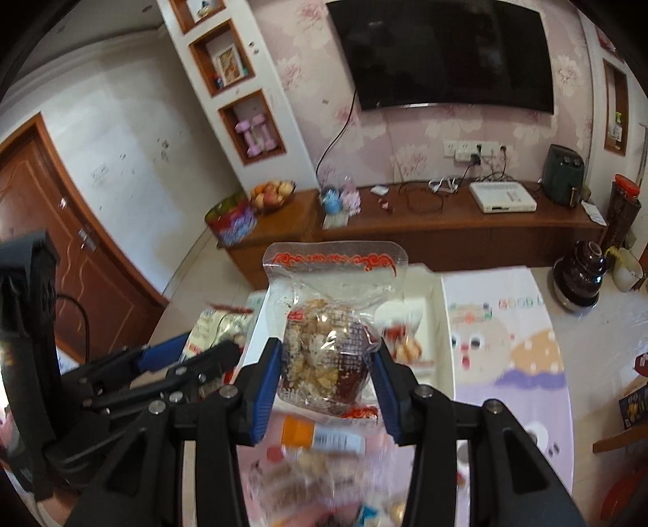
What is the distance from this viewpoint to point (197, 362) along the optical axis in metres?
0.122

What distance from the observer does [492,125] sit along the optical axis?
0.879 m

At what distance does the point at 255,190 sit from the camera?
47.90 inches

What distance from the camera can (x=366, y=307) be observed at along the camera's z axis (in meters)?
0.111

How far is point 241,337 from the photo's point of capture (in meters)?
0.155

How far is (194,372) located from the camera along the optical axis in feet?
0.364

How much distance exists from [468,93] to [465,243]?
29.62 inches

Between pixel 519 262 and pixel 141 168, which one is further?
pixel 141 168

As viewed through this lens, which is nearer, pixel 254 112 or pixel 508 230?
pixel 508 230

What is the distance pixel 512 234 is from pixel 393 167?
2.416 ft

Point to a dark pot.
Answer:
[580, 279]

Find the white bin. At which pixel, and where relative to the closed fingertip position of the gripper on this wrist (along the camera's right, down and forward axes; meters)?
(439,324), offset (0.181, 0.036, 0.232)

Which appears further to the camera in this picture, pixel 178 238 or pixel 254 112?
pixel 178 238

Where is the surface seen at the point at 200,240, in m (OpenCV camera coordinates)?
(-1.265, -0.391, 2.268)

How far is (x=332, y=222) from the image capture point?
4.015 feet

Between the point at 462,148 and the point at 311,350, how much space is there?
4.551 ft

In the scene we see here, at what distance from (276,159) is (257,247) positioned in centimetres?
50.2

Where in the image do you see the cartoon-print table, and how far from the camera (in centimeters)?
(519, 344), 31.8 centimeters

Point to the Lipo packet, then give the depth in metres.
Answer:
(214, 328), 0.161 metres

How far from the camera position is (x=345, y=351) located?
0.335ft

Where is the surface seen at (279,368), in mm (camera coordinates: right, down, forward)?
(-20, 40, 104)
